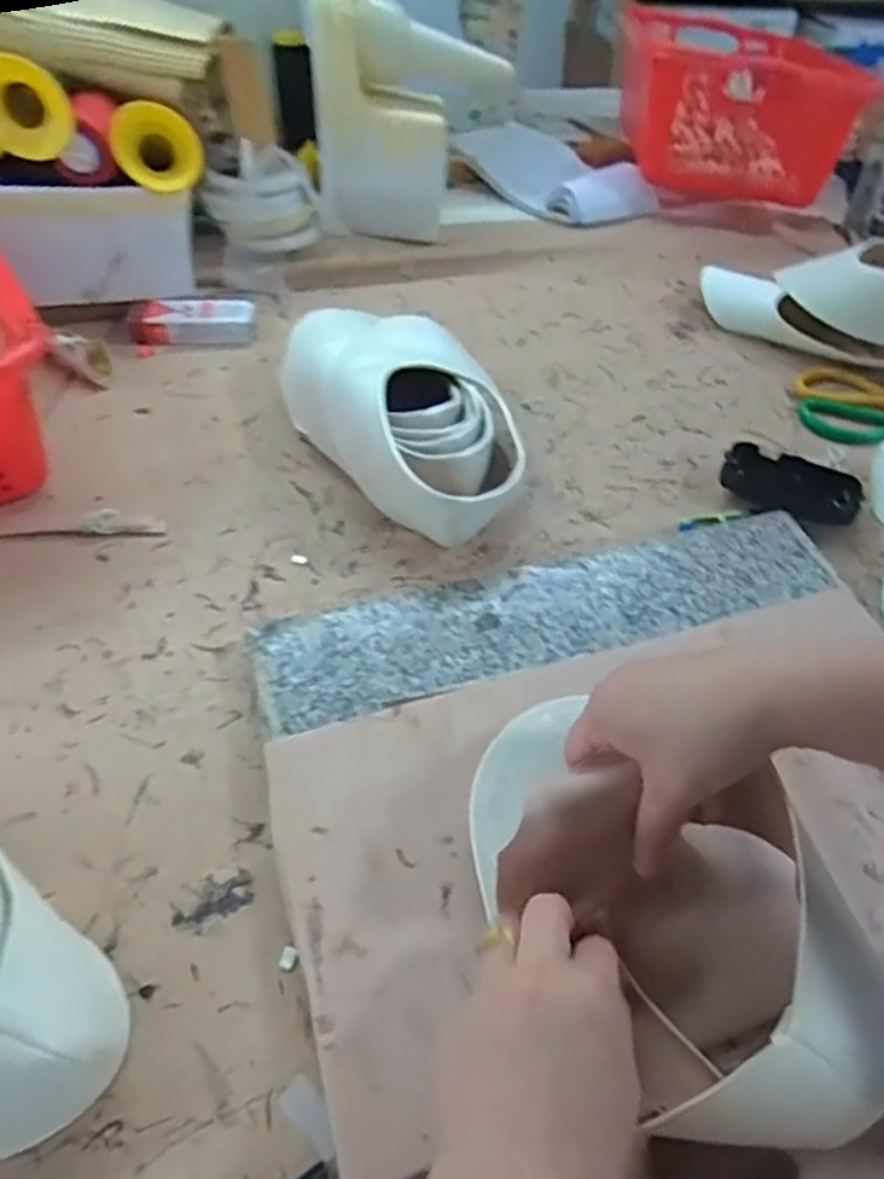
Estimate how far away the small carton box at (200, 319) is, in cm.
68.6
